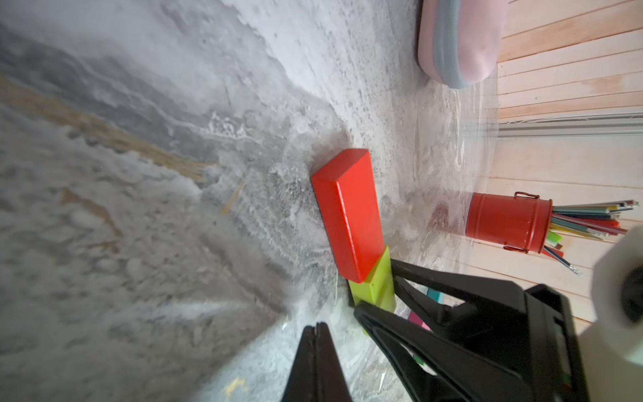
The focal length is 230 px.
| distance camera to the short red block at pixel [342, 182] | 9.1 cm |
